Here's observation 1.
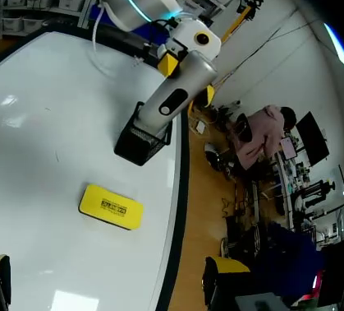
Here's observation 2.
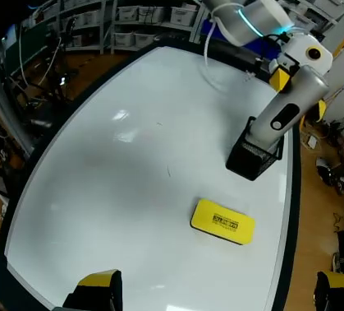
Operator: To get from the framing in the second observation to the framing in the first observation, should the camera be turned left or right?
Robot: right
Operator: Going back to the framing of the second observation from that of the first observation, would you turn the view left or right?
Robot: left
